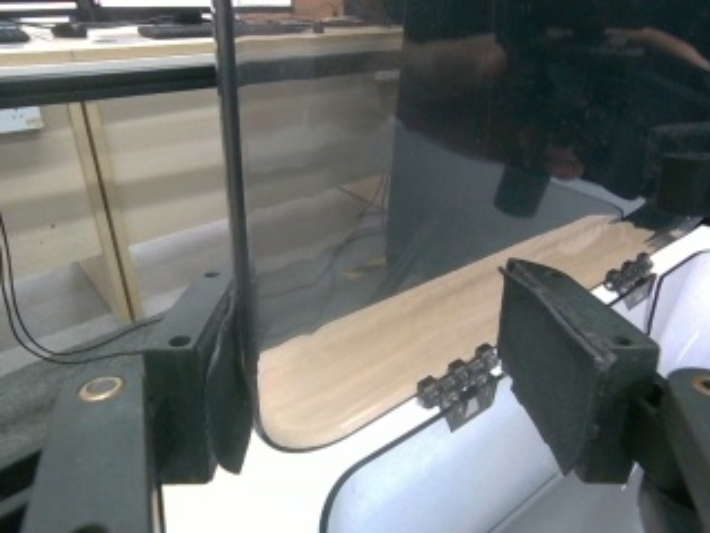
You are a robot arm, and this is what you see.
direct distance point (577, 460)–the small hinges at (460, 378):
5.3 cm
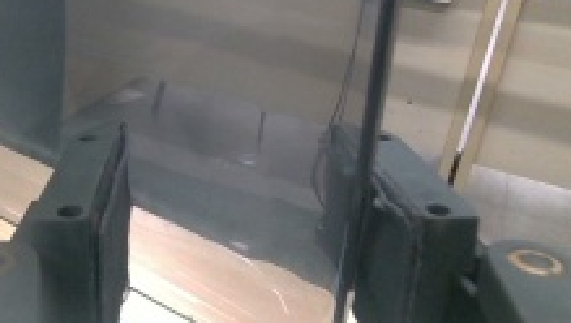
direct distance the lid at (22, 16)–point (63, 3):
1.9 cm
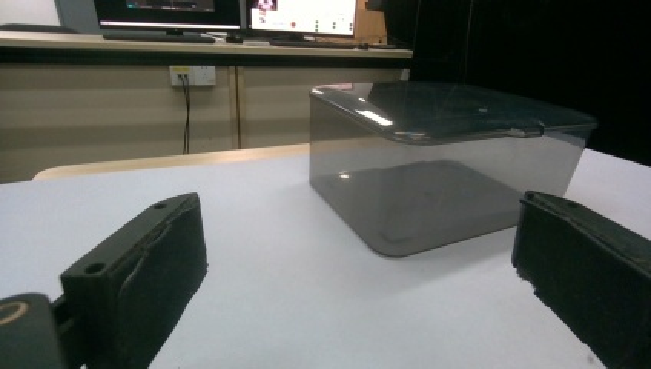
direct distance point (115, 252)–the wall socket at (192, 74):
140.7 cm
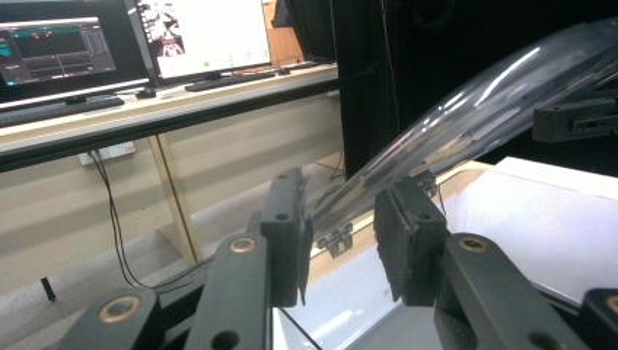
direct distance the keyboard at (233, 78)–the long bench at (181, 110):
69.5 cm
